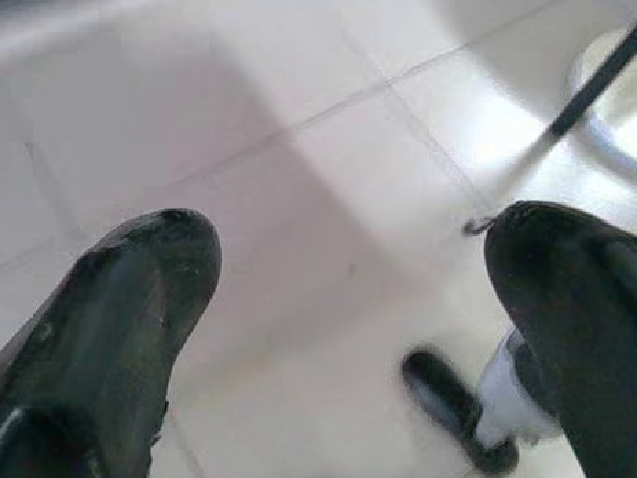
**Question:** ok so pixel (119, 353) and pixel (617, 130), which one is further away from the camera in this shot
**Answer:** pixel (617, 130)

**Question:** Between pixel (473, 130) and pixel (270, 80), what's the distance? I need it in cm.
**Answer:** 33.6 centimeters

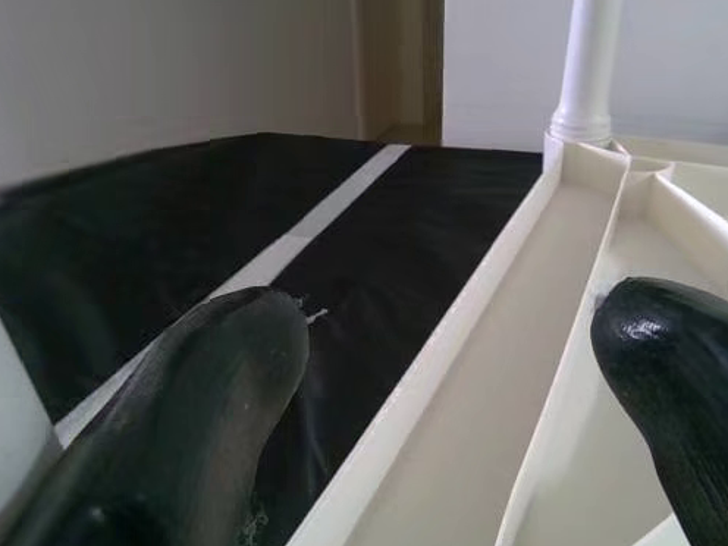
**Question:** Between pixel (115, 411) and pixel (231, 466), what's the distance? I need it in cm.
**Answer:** 1.5 centimeters

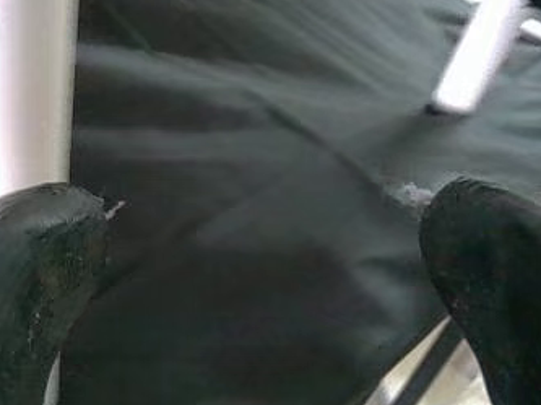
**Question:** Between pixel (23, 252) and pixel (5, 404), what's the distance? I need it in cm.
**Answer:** 1.6 centimeters

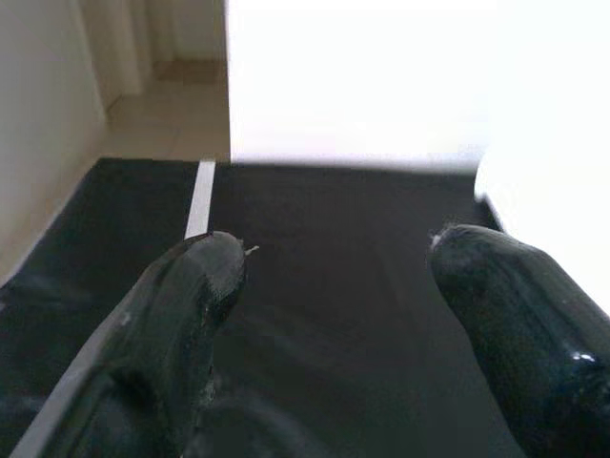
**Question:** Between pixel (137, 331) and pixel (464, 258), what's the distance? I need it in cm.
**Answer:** 6.7 centimeters

